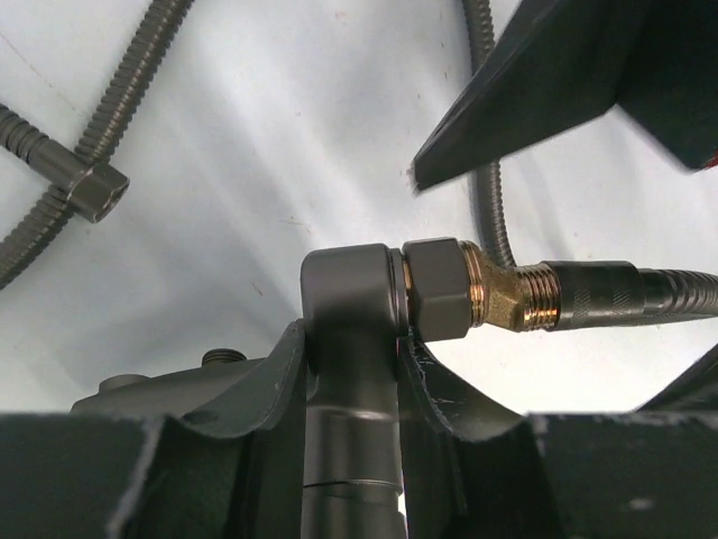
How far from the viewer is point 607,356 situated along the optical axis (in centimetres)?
31.5

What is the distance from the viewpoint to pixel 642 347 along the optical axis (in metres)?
0.325

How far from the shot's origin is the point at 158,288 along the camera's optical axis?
21.1 centimetres

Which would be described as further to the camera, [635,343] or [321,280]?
[635,343]

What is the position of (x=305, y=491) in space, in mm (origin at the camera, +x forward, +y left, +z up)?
(112, 15, -56)

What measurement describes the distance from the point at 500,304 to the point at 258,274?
13.6cm

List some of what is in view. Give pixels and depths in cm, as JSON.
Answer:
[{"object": "hose", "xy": [662, 286], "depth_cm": 13.5}, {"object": "hex nut", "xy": [95, 191], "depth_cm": 17.1}, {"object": "forked fitting", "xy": [348, 281], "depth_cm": 12.1}]

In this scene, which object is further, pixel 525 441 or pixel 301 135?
pixel 301 135

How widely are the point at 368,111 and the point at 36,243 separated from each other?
166 millimetres

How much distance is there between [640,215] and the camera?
0.305 meters

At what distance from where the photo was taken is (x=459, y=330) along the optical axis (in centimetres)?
12.5

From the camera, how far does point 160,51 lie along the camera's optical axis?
191 millimetres

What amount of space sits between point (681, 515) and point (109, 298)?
22.5 centimetres

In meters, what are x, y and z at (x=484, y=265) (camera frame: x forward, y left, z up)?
(0.126, -0.035, 0.002)

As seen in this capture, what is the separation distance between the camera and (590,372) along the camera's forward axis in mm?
312

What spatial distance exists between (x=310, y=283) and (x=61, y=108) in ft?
0.501

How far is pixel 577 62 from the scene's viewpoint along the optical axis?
5.19 inches

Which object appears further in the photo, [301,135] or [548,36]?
[301,135]
